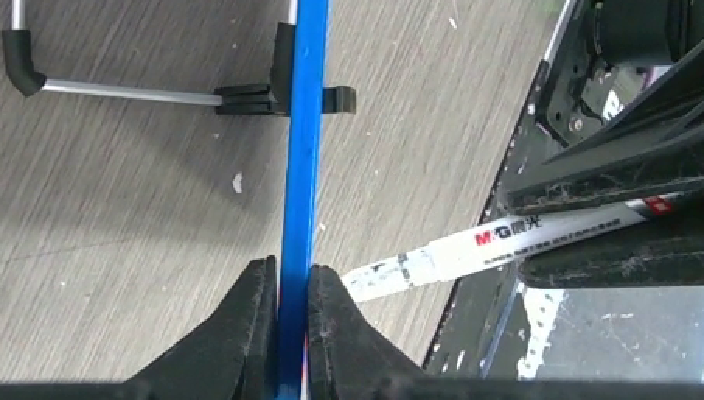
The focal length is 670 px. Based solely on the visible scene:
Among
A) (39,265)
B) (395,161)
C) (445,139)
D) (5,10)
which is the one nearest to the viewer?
(5,10)

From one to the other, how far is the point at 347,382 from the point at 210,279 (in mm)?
263

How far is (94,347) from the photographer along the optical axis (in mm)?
296

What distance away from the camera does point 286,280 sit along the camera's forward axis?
0.416 feet

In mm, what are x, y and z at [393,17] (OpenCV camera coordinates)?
(24, -107, 396)

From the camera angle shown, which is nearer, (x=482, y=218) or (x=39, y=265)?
(x=39, y=265)

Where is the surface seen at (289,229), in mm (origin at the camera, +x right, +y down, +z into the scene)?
(-12, 6, 131)

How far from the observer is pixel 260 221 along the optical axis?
350mm

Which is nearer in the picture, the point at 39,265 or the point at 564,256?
the point at 564,256

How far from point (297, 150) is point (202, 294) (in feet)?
0.720

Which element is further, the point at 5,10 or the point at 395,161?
the point at 395,161

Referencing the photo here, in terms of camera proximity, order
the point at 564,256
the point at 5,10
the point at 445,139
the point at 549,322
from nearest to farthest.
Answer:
the point at 564,256 < the point at 5,10 < the point at 445,139 < the point at 549,322

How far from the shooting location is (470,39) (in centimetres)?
44.5

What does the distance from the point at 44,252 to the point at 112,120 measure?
0.211ft

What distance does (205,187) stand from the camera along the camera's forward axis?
0.325m

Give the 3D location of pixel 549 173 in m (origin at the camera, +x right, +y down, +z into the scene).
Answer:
(0.043, -0.006, 0.153)

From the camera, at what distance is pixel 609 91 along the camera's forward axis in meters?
0.552

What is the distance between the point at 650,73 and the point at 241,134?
15.96 inches

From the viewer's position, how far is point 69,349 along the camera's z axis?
288mm

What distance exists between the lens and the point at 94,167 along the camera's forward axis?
0.938 ft

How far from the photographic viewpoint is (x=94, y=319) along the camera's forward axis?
294 millimetres

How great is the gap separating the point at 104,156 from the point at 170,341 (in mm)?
97

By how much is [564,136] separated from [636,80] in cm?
11.1
